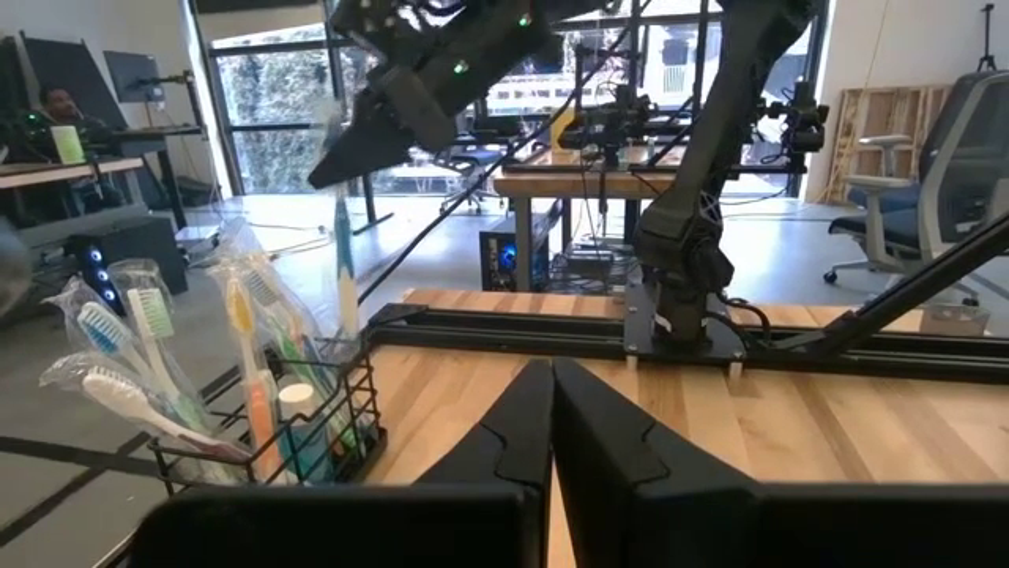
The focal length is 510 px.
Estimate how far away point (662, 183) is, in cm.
175.2
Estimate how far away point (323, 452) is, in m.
0.364
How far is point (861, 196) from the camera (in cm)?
216.7
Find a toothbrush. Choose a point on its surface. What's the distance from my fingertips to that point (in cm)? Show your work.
Where the fingertips would meet: at (555, 378), depth ≈ 11.0 cm
Toothbrush: at (111, 336), depth ≈ 27.7 cm
Forward = object depth - fingertip depth = 27.7 - 11.0 = 16.7 cm
Right of the fingertips ≈ -22.8 cm
Down from the fingertips ≈ 0.7 cm
Distance = √(forward² + right² + down²) = √(16.7² + (-22.8)² + 0.7²) = 28.3 cm
